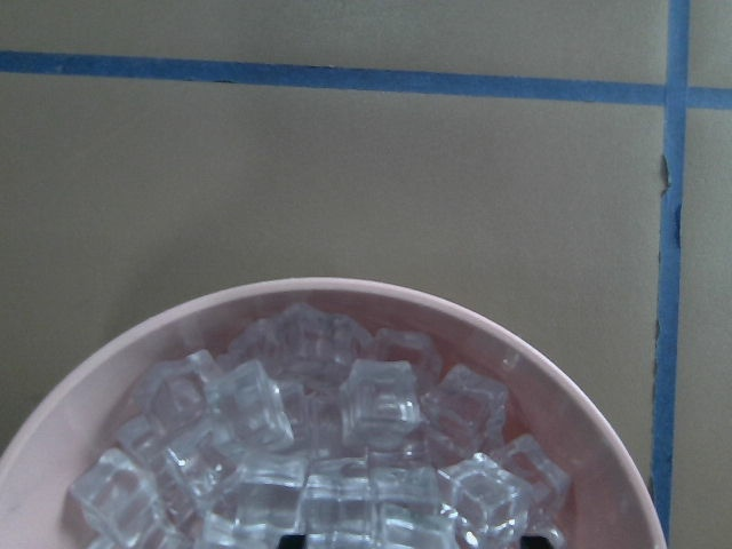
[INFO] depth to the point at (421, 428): 7 in.
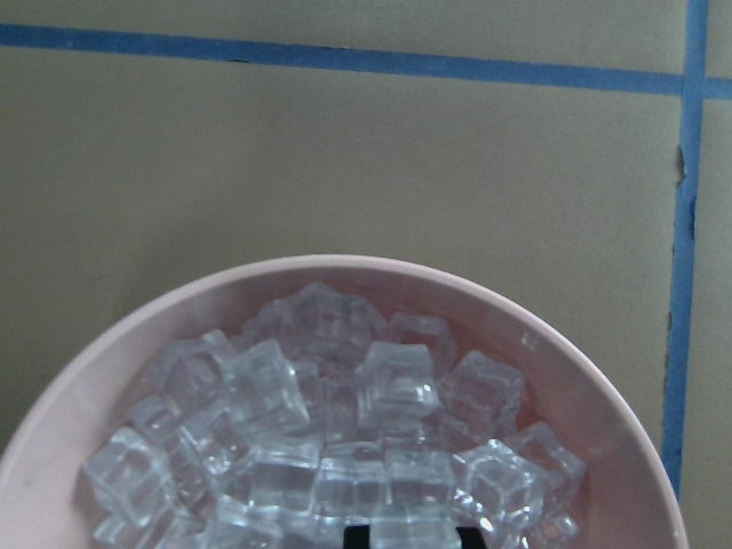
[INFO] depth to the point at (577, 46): 9 in.
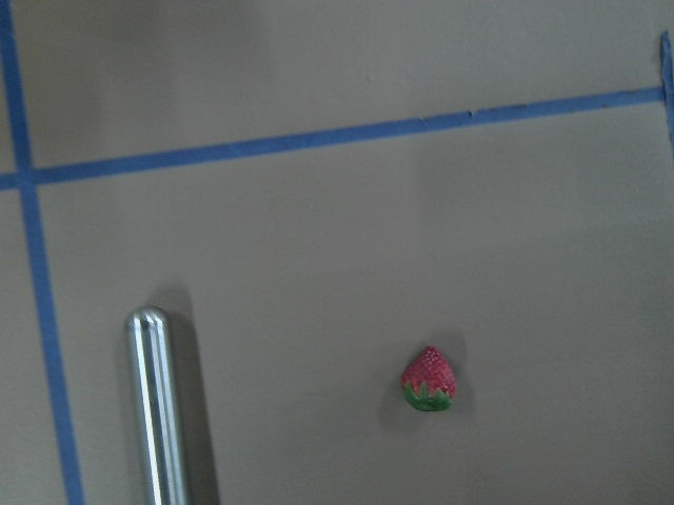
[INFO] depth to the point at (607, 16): 12 in.
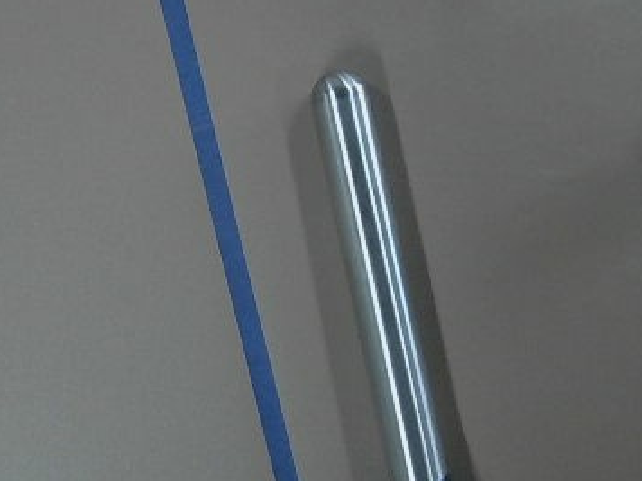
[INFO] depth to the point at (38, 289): 14 in.
